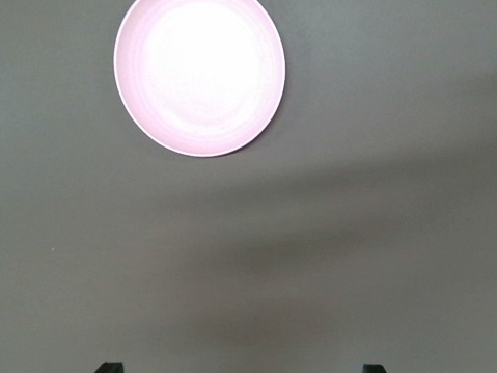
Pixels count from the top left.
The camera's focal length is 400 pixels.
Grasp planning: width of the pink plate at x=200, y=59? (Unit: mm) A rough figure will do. 199
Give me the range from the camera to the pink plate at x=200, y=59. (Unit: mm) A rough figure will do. 473
